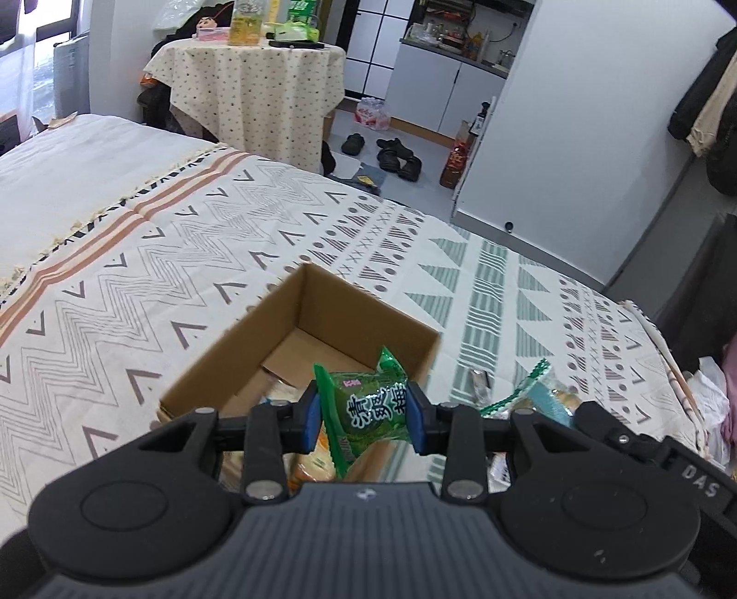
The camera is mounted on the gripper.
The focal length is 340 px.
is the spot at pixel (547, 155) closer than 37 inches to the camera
No
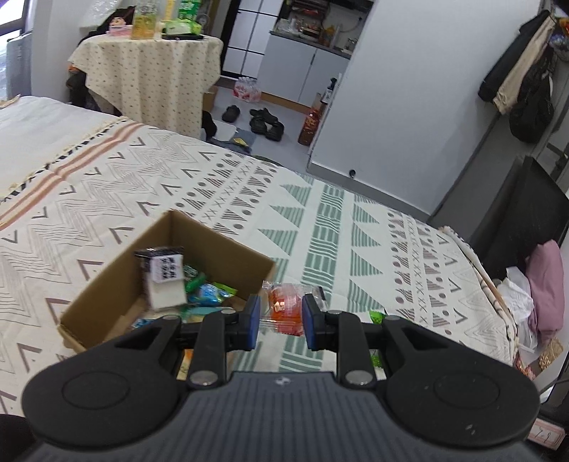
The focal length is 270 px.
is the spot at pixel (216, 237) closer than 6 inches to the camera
No
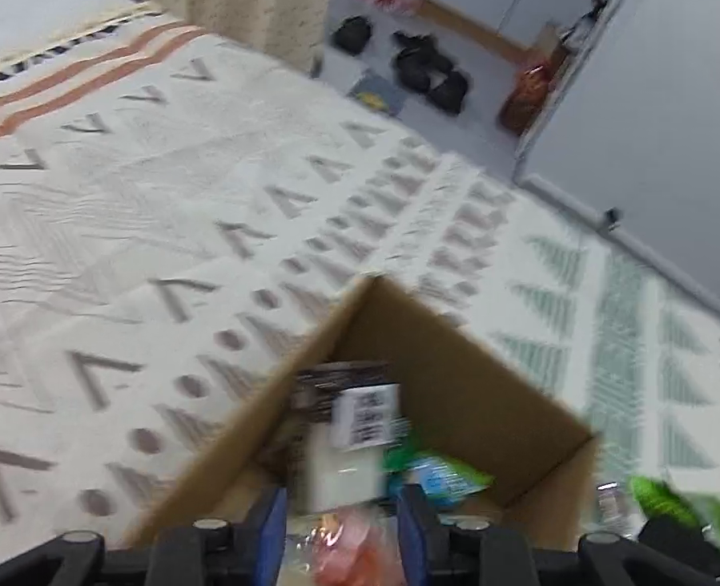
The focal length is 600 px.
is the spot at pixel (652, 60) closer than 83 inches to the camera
Yes
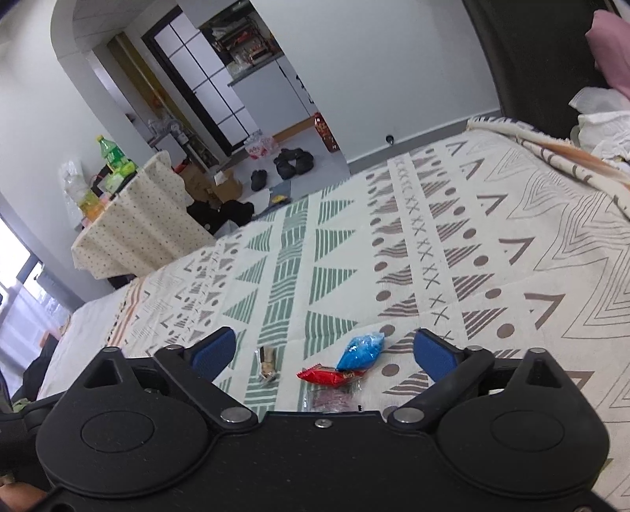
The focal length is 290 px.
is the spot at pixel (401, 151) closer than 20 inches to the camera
No
